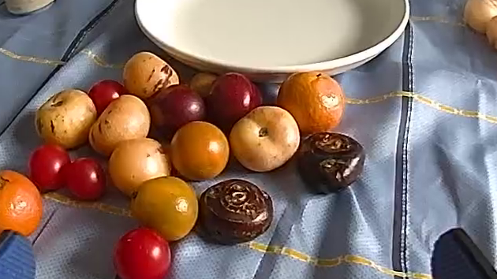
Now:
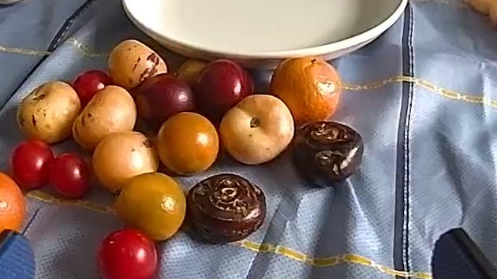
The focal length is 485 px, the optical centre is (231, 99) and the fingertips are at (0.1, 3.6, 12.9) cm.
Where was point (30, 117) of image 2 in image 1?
[48, 122]
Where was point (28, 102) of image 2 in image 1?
[45, 109]
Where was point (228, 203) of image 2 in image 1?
[238, 206]
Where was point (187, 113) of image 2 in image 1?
[199, 123]
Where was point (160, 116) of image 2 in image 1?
[173, 124]
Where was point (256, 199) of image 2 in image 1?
[264, 203]
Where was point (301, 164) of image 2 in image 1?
[306, 172]
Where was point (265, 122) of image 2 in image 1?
[273, 132]
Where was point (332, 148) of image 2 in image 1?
[335, 157]
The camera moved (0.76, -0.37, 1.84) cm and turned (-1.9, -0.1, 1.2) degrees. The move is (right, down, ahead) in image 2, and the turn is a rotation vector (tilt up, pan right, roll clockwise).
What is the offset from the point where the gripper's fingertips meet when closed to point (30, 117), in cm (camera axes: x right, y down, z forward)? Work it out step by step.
Same point in image 1: (48, 122)
Lens distortion: too large to triangulate
Depth ~ 30.2 cm
Right of the camera ~ -13.3 cm
Down from the camera ~ 1.2 cm
Offset = (right, down, depth) - fingertips = (-13.3, 1.2, 30.2) - (0.1, 3.6, 12.9) = (-13.4, -2.4, 17.3) cm
Is that point where the fingertips would close? no
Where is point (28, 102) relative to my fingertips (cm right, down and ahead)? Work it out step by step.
Same point in image 1: (45, 109)
Lens distortion: too large to triangulate
Depth ~ 31.0 cm
Right of the camera ~ -13.9 cm
Down from the camera ~ 0.2 cm
Offset = (right, down, depth) - fingertips = (-13.9, 0.2, 31.0) - (0.1, 3.6, 12.9) = (-14.0, -3.4, 18.1) cm
Is that point where the fingertips would close? no
